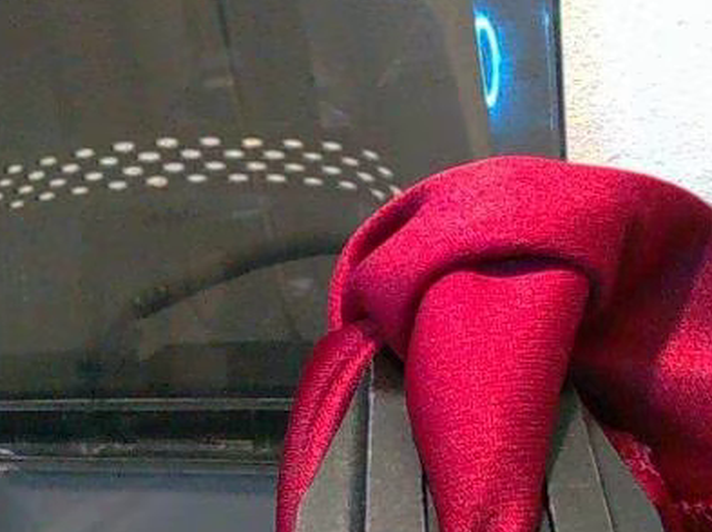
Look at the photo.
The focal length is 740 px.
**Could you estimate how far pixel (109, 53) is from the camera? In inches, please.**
15.3in

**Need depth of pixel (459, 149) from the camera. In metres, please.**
0.351m

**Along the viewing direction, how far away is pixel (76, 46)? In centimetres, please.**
39.2cm

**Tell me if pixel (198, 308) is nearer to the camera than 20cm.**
nope

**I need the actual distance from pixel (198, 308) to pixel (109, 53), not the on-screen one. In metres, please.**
0.145m

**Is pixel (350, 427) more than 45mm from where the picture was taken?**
yep

